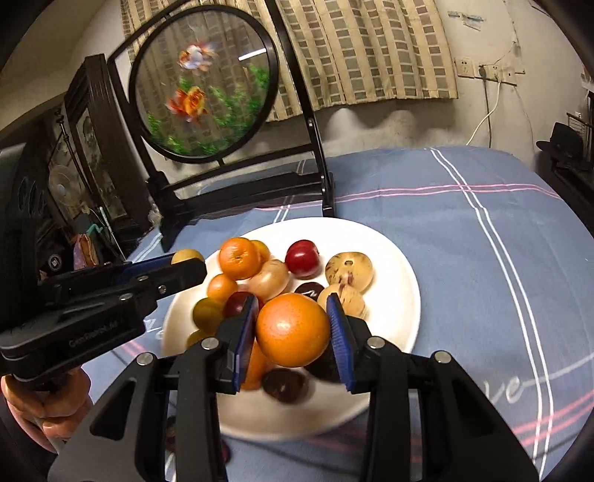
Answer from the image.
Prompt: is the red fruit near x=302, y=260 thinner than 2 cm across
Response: no

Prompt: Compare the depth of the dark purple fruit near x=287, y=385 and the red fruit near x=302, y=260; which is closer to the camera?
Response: the dark purple fruit

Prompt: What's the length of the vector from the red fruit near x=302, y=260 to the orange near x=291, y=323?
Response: approximately 13.6 cm

